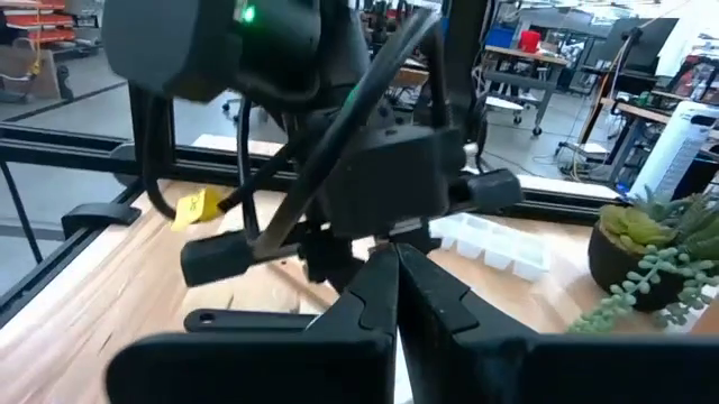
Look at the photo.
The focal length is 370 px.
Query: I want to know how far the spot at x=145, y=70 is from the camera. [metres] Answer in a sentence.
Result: Looking through the camera, the spot at x=145, y=70 is about 0.126 metres away.
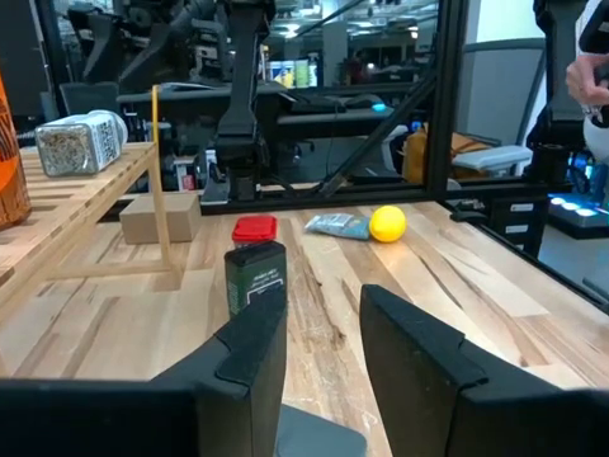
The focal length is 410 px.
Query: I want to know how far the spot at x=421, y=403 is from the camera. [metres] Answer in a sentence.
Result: Looking through the camera, the spot at x=421, y=403 is about 0.068 metres away.
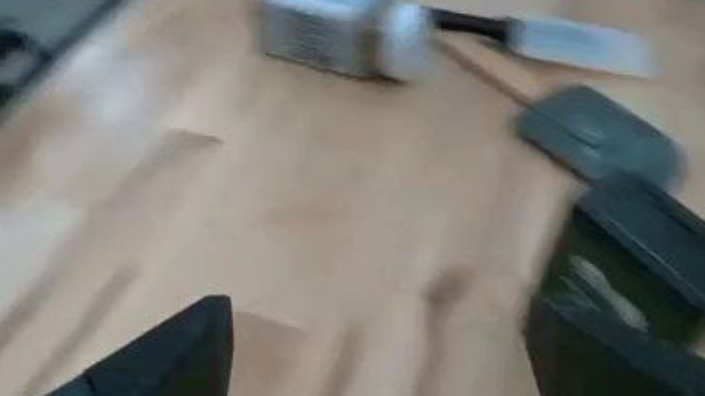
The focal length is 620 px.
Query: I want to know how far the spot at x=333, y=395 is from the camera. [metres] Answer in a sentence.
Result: Looking through the camera, the spot at x=333, y=395 is about 0.254 metres away.
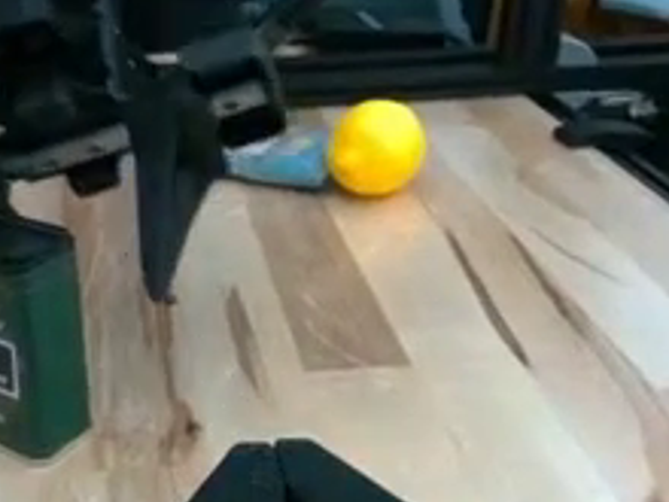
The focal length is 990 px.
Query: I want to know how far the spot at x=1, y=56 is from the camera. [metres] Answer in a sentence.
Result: Looking through the camera, the spot at x=1, y=56 is about 0.376 metres away.
